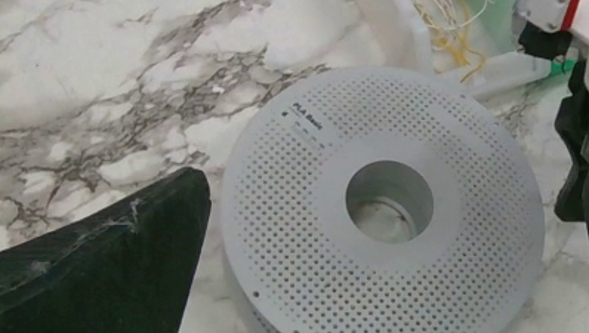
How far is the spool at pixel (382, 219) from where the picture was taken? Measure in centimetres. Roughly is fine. 44 cm
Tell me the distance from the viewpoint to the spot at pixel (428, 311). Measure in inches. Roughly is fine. 14 in
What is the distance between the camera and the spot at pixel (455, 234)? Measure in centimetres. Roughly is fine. 38 cm
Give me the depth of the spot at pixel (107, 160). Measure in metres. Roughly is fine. 0.47 m
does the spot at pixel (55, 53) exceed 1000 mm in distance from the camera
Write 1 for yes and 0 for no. 0
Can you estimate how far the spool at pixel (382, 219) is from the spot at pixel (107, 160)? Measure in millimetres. 189 mm
